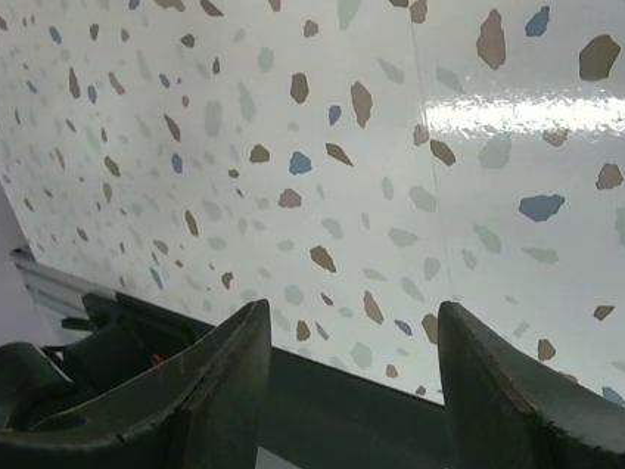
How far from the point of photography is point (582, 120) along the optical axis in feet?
0.651

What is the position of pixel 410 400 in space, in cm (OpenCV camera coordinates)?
(5.7, 9.6, 33.0)

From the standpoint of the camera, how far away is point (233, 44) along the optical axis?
31.1 centimetres

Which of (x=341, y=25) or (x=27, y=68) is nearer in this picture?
(x=341, y=25)

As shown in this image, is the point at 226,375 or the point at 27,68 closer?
the point at 226,375

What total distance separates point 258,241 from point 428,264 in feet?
0.422

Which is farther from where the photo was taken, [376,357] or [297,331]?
[297,331]

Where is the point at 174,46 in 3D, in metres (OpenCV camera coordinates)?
(-0.080, -0.110, 0.347)

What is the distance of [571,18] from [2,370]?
472 mm

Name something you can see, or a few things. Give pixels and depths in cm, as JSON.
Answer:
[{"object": "table", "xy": [354, 323], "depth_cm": 33.8}]

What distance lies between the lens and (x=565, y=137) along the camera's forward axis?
20.6cm

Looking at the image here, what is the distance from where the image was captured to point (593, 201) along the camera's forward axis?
0.681 feet

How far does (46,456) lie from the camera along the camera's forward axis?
0.045 metres

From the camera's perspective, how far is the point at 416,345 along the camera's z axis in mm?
309

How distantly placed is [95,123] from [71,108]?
0.114 feet

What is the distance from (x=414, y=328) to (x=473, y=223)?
0.258 ft

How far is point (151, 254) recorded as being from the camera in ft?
1.602

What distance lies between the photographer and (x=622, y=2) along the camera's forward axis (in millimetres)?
175
